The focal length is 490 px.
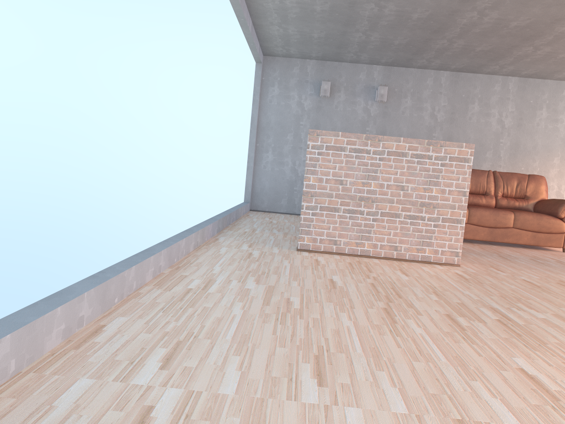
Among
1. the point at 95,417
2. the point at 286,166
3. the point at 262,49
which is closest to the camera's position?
the point at 95,417

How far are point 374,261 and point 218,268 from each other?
146cm

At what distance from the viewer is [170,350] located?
1755mm

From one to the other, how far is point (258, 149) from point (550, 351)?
6.14 metres

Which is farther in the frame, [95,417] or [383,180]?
[383,180]

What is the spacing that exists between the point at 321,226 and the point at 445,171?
1156 millimetres

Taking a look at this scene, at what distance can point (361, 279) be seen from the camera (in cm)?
333

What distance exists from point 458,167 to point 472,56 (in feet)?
10.6

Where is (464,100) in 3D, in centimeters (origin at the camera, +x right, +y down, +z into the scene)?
(286, -174, 767)

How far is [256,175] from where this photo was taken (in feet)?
25.9

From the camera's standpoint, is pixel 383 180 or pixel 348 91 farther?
pixel 348 91

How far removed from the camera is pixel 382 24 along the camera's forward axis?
5639 millimetres

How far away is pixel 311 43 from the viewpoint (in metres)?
6.78

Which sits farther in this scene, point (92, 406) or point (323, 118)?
point (323, 118)

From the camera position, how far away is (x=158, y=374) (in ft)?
5.10

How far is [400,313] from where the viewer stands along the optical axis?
100 inches

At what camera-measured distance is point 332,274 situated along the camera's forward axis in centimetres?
338

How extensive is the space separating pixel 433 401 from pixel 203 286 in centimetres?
151

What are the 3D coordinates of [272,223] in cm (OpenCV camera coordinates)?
(-12, 15, 629)

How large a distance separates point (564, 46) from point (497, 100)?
1.83 meters

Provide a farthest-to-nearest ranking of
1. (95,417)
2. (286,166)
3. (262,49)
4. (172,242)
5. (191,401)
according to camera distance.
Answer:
(286,166) > (262,49) > (172,242) > (191,401) > (95,417)

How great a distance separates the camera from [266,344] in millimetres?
1906

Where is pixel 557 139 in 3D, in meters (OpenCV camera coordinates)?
(4.31, -1.14, 7.66)
